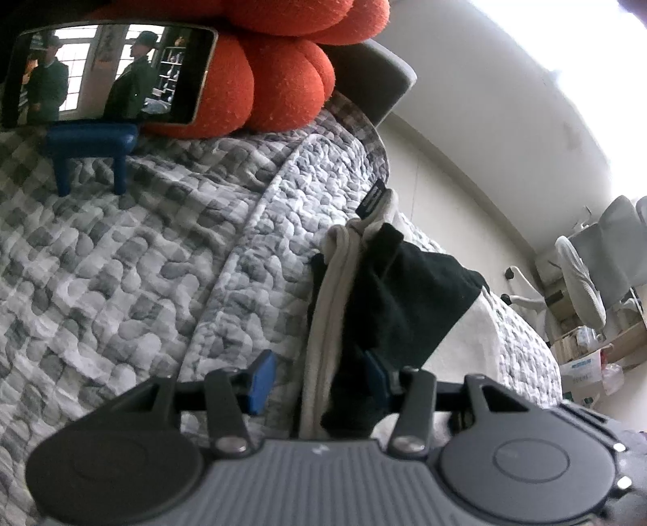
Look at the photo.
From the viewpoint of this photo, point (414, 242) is 0.345 m away.
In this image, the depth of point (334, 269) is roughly 0.196 m.
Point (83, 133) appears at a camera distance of 0.137 m.
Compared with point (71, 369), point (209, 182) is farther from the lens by 0.105 m.
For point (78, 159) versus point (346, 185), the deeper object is point (346, 185).
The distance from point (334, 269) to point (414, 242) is 0.186 m.
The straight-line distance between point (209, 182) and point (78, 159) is 0.123 m.
